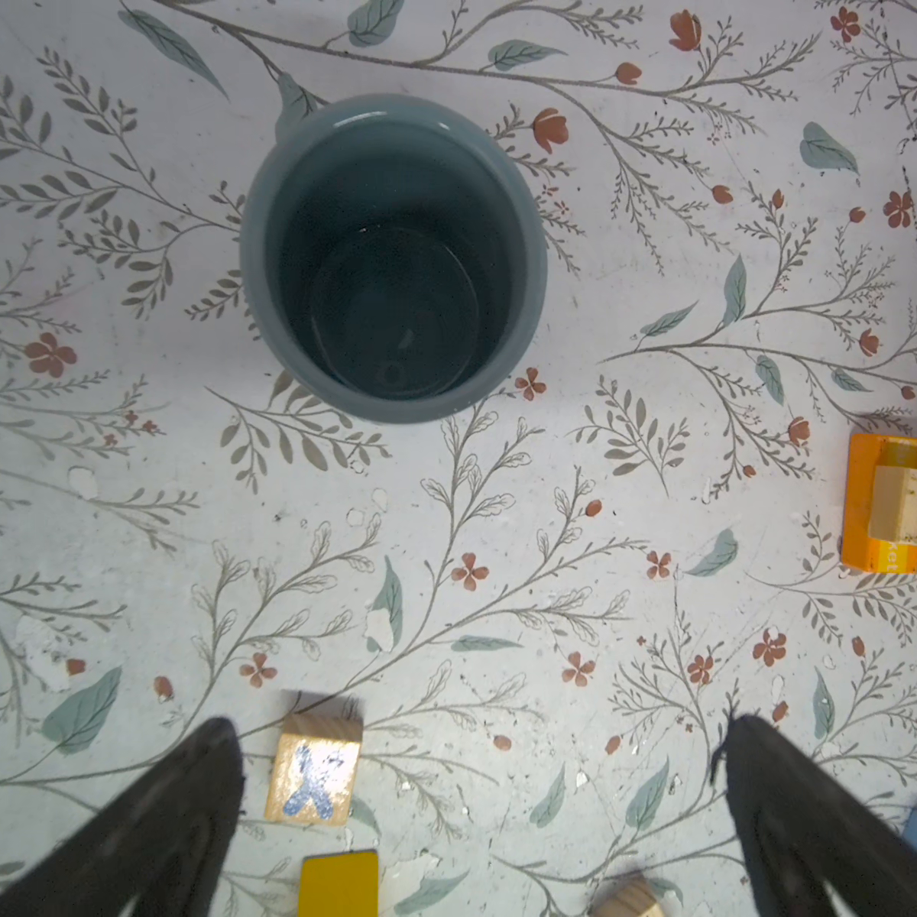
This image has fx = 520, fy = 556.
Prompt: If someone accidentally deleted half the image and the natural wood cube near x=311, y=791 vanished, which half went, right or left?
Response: left

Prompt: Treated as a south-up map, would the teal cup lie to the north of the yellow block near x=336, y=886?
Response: no

